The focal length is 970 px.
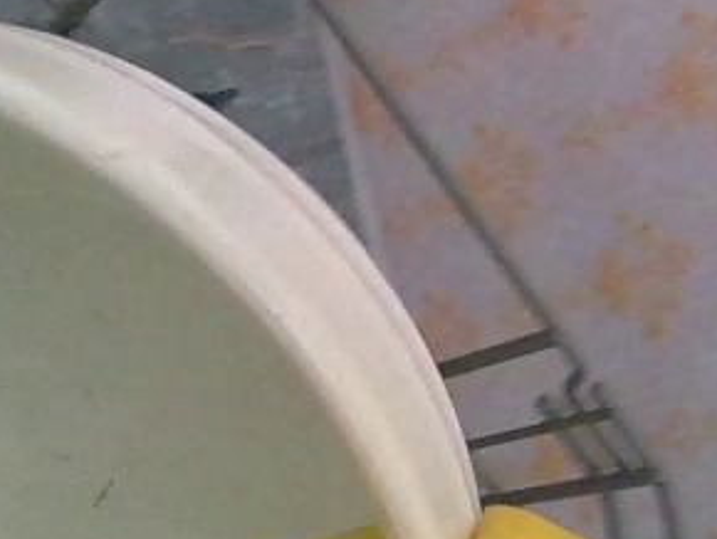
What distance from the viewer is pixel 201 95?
1.356 ft

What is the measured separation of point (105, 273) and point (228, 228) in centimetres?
5.2

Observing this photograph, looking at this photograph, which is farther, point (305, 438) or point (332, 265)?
point (305, 438)

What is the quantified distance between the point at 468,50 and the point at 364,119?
8.0 centimetres

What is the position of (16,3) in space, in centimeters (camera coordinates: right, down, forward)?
(-12.8, -10.0, 36.9)

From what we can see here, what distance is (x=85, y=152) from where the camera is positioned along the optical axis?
0.243 ft

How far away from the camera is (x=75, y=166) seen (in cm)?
7.5

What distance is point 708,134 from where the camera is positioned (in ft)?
1.293

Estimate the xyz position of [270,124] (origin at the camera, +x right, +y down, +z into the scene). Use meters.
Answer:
(-0.039, -0.065, 0.436)

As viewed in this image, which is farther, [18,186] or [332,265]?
[18,186]

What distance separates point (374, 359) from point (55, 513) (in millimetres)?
77

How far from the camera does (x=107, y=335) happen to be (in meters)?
0.127

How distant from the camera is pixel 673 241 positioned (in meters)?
0.409

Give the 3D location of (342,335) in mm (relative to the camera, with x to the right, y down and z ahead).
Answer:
(-1, 5, 79)

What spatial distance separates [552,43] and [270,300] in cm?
40.4

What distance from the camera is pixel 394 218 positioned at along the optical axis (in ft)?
1.734

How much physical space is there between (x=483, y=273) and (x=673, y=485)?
0.139 meters

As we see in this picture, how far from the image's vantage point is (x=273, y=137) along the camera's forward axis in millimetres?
435

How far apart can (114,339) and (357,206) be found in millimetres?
335

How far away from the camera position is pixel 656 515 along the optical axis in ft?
1.380

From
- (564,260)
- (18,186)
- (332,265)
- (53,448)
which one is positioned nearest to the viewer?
(332,265)

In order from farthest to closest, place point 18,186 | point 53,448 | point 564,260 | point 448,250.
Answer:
point 448,250, point 564,260, point 53,448, point 18,186

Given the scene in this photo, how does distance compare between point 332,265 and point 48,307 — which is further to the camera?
point 48,307
